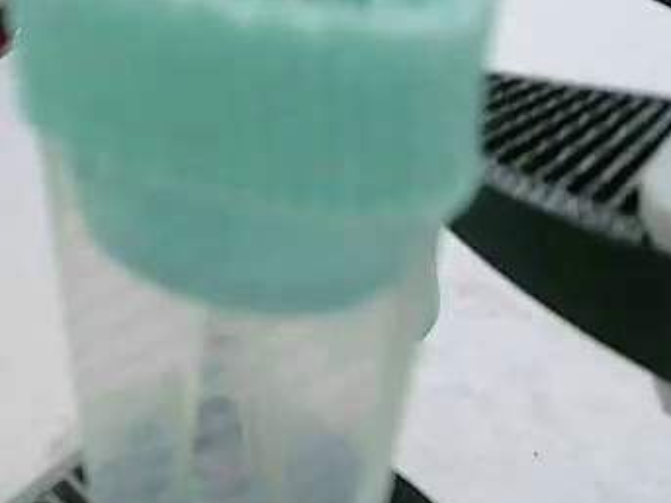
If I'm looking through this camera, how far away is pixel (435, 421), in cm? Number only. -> 26.1
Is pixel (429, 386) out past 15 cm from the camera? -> yes
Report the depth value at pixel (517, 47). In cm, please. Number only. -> 37.2
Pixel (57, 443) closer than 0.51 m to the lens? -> yes
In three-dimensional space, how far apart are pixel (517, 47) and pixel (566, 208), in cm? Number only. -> 29.6
